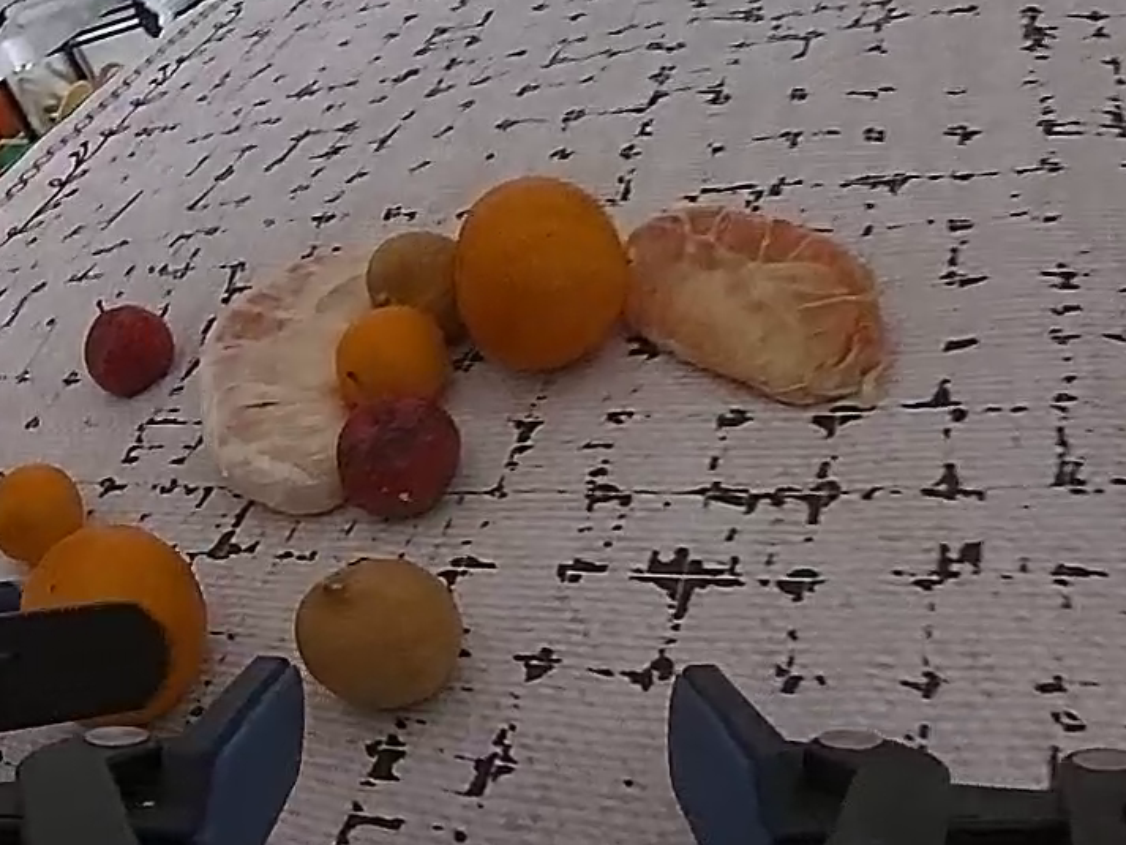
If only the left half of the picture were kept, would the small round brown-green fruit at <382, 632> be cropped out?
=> no
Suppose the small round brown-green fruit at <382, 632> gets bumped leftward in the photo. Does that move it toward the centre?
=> no
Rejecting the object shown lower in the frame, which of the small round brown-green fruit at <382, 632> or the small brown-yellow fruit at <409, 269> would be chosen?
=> the small brown-yellow fruit
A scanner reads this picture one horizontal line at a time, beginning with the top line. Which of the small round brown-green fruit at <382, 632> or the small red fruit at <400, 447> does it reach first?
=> the small red fruit
